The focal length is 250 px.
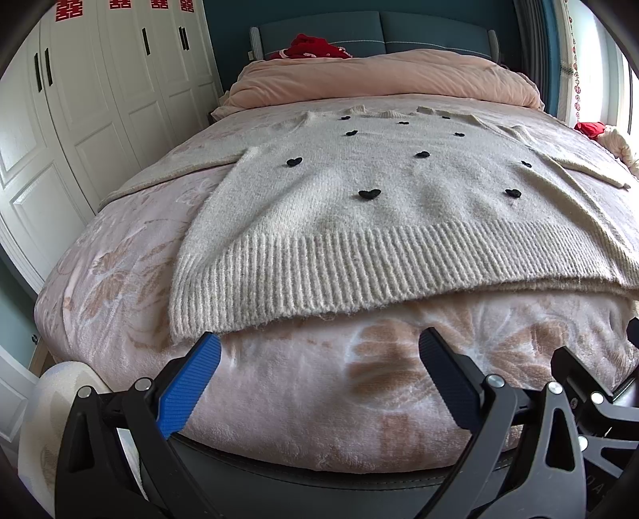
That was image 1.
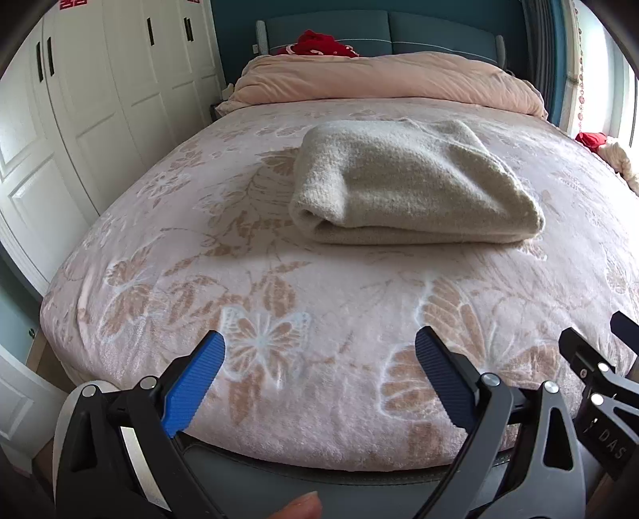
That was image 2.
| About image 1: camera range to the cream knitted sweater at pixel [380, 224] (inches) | 7 |
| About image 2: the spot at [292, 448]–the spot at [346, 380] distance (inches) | 2 |
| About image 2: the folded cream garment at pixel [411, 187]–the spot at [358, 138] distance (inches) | 3 |
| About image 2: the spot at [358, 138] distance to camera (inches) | 8 |
